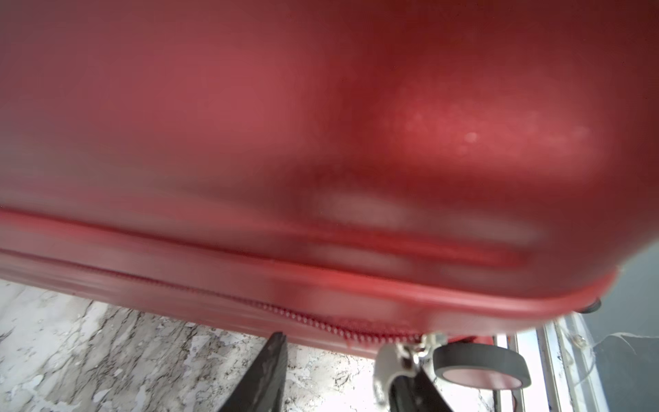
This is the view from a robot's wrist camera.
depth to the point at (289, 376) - 0.183 m
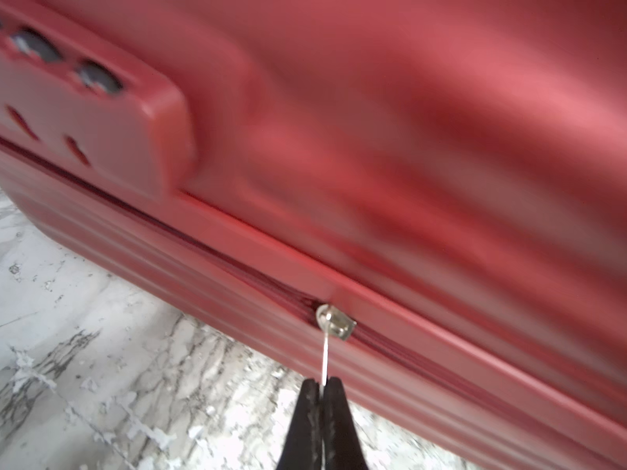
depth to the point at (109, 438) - 0.159 m
